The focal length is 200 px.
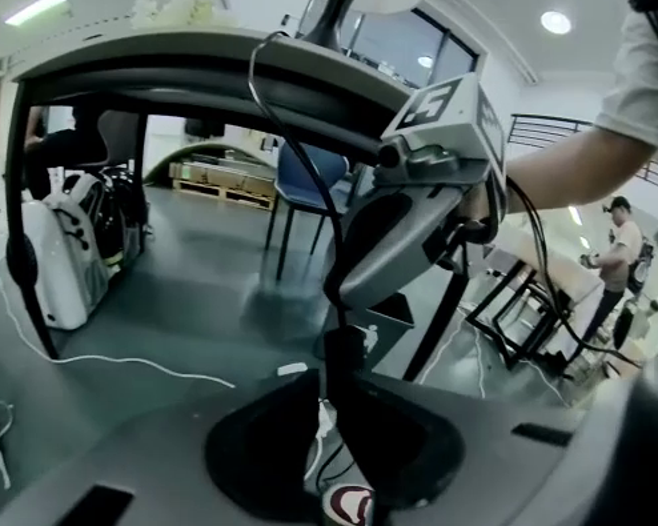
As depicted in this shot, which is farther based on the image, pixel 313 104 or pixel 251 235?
pixel 251 235

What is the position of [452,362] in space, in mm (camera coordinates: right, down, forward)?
(637, 506, 880)

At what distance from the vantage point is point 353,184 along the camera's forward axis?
3.729 m

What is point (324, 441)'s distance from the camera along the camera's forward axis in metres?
0.437

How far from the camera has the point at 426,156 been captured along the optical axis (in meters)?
0.131

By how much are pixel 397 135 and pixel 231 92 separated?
24.6 cm

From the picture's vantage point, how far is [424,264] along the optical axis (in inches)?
4.72

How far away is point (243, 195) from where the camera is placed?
1976 millimetres

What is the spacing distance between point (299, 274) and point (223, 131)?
276.4 cm

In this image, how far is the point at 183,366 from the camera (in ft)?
1.550

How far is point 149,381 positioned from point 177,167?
7.099 ft

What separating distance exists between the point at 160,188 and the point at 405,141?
8.312 ft

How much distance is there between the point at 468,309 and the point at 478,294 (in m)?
0.520

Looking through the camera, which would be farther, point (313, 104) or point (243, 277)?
point (243, 277)

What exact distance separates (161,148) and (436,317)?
132.71 inches

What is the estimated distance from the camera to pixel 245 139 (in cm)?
253.3

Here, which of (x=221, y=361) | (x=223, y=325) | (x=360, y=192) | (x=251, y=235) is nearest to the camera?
(x=221, y=361)

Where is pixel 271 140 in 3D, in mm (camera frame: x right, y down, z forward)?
(-823, -1787, 2623)

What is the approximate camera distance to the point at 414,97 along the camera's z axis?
156mm

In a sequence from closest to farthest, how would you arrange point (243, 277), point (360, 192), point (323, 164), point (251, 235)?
point (243, 277) → point (323, 164) → point (251, 235) → point (360, 192)

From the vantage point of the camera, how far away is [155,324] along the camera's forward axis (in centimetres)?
54.5

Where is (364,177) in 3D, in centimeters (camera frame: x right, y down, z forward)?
(67.8, -163.4, 369.5)

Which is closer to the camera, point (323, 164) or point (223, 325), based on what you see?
point (223, 325)
